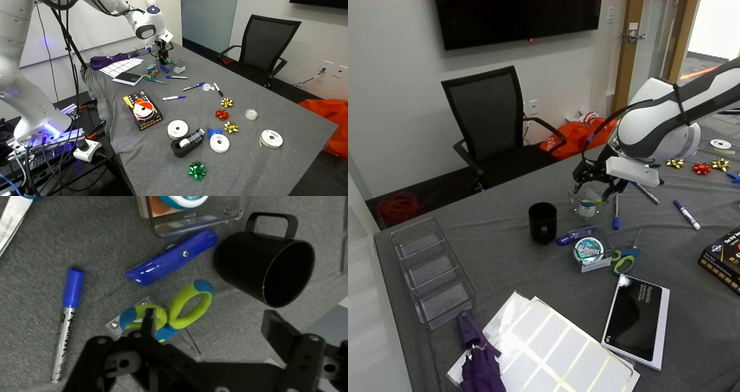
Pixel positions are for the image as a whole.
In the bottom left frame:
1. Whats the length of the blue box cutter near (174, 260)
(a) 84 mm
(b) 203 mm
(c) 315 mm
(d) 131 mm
(d)
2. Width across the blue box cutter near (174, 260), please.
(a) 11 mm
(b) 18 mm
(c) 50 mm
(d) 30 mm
(d)
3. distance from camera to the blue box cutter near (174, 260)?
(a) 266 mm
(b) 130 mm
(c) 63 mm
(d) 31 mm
(a)
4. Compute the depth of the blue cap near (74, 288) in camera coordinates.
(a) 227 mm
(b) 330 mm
(a)
